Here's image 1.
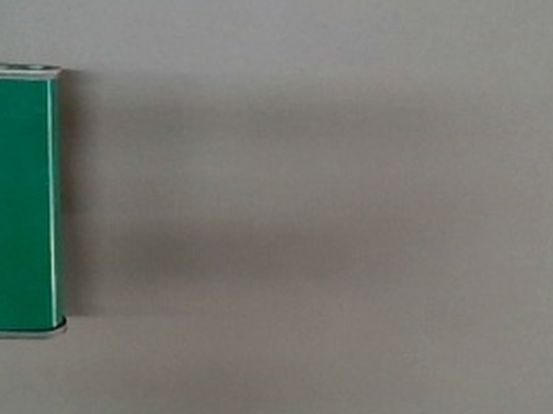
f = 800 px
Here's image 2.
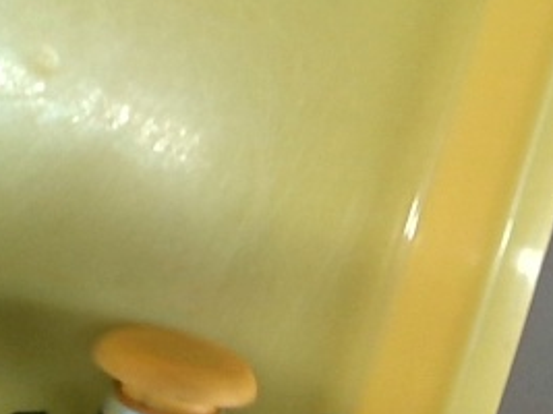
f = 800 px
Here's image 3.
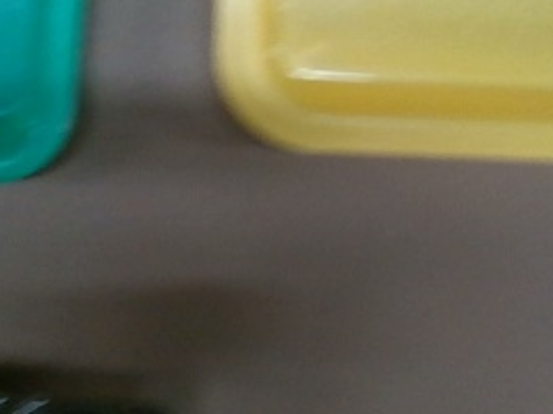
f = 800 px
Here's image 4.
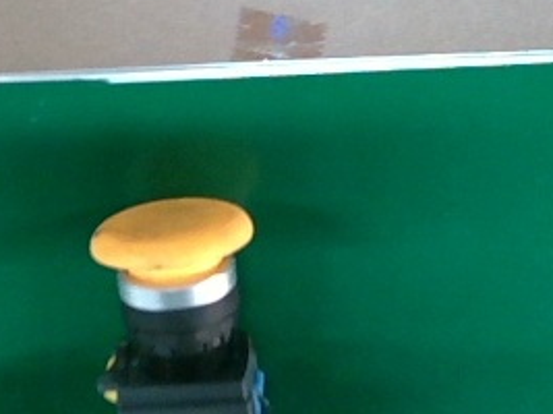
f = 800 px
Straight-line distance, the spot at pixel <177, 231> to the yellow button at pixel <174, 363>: 3.0 cm.
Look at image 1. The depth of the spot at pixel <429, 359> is 57.7 cm.
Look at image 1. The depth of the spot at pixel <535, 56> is 51.7 cm.
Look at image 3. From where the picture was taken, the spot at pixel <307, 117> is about 29.3 cm away.
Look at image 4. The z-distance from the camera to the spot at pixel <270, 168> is 20.1 cm.
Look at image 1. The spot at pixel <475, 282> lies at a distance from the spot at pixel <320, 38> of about 20.1 cm.
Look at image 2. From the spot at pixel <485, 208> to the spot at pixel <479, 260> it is 1.4 cm.
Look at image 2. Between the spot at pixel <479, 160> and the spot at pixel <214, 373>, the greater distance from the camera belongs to the spot at pixel <479, 160>.
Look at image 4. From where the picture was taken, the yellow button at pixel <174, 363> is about 17.9 cm away.
